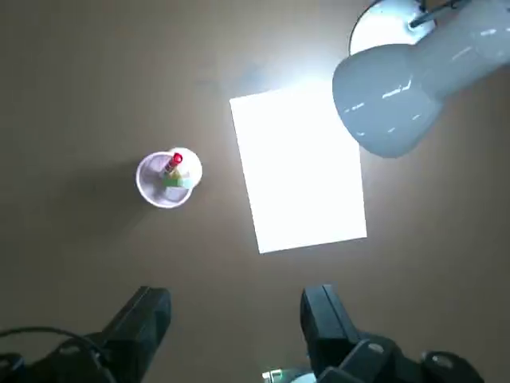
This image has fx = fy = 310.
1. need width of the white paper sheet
Approximately 211 mm
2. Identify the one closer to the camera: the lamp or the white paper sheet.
The lamp
